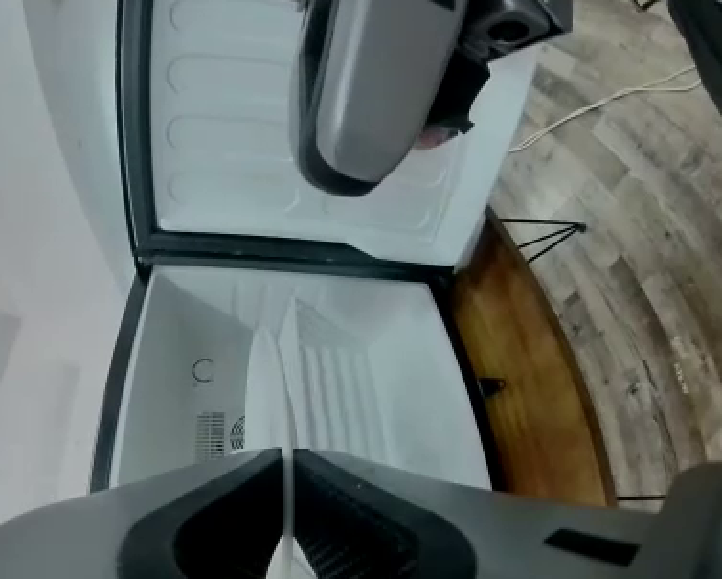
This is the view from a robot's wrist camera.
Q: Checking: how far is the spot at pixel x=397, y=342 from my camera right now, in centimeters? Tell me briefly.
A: The estimated depth of the spot at pixel x=397, y=342 from the camera is 60.2cm.
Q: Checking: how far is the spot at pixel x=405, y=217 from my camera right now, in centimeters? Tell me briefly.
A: The estimated depth of the spot at pixel x=405, y=217 from the camera is 44.5cm.
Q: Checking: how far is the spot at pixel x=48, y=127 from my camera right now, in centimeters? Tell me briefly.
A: The estimated depth of the spot at pixel x=48, y=127 from the camera is 131.1cm.
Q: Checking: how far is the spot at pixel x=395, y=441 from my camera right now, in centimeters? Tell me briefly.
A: The estimated depth of the spot at pixel x=395, y=441 from the camera is 54.8cm.
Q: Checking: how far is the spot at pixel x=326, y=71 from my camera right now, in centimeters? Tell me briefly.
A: The estimated depth of the spot at pixel x=326, y=71 from the camera is 6.6cm.
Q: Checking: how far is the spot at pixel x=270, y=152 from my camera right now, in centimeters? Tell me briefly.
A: The estimated depth of the spot at pixel x=270, y=152 from the camera is 33.7cm.
